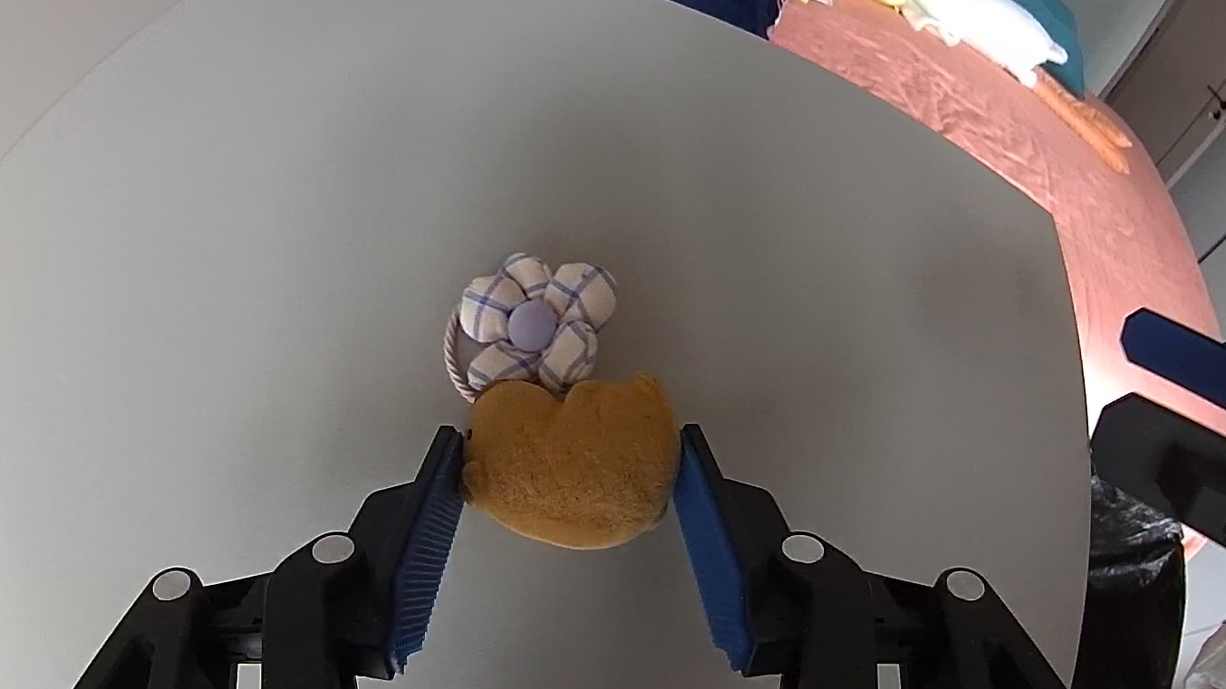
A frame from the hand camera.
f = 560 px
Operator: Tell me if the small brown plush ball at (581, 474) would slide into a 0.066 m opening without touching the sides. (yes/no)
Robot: yes
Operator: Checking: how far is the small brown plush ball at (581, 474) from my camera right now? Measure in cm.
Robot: 10.3 cm
